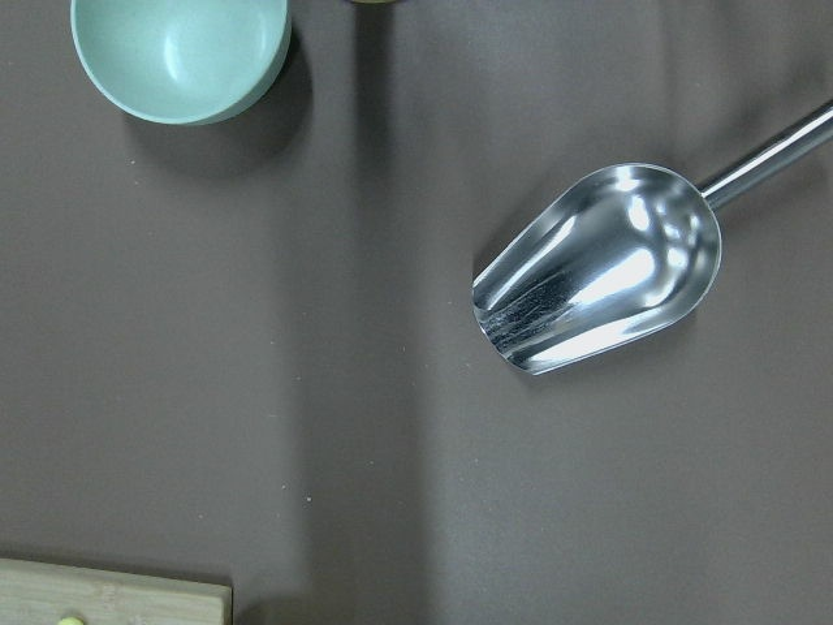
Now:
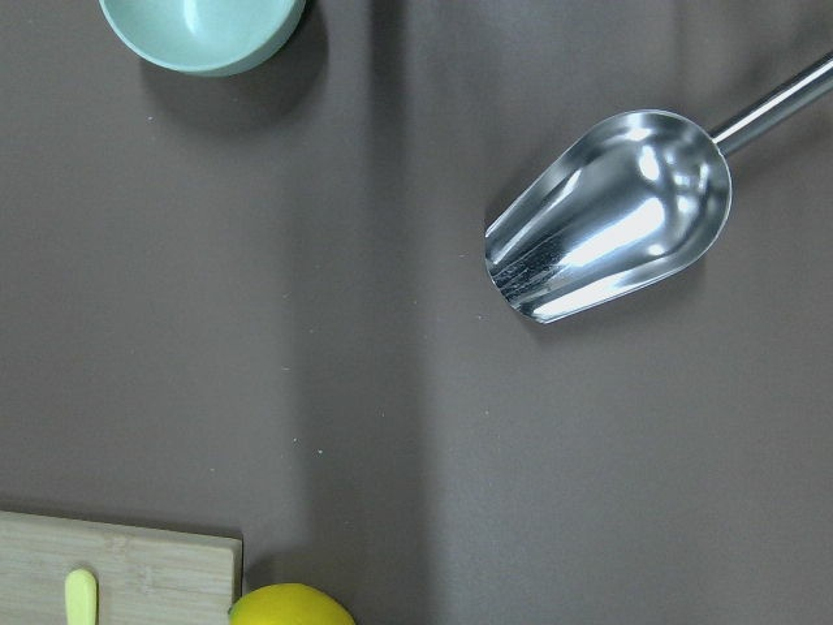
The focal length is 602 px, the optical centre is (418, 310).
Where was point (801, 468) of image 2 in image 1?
[794, 517]
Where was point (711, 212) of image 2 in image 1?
[701, 265]
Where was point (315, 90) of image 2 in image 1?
[301, 134]
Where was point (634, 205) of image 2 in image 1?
[624, 254]
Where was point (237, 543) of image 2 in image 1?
[227, 591]
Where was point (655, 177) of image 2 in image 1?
[645, 227]
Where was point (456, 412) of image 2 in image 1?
[446, 460]
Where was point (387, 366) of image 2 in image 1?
[376, 414]
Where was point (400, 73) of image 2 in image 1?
[386, 117]
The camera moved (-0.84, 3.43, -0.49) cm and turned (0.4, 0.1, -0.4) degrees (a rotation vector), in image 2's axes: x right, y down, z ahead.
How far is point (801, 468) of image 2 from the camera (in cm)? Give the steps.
Same point in image 1: (794, 517)
Lens distortion: small
Corrected for the turn = (794, 517) rotated by (-0.4, -0.1, 0.4) degrees = (792, 524)
Shift in y = 524 - 468 = 56 px
Pixels from centre = 524 - 310 = 214 px
Depth = (focal length * move down - pixels from centre * move ahead) / shift = (602 * 3.43 - 214 * (-0.49)) / 56 = (2064.86 - (-104.86)) / 56 = 2169.72 / 56 = 38.7 cm
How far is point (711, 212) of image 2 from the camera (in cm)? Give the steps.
Same point in image 1: (701, 265)
Lens distortion: small
Corrected for the turn = (701, 265) rotated by (-0.4, -0.1, 0.4) degrees = (700, 271)
Shift in y = 271 - 212 = 59 px
Pixels from centre = 271 - 310 = -39 px
Depth = (focal length * move down - pixels from centre * move ahead) / shift = (602 * 3.43 - (-39) * (-0.49)) / 59 = (2064.86 - 19.11) / 59 = 2045.75 / 59 = 34.7 cm
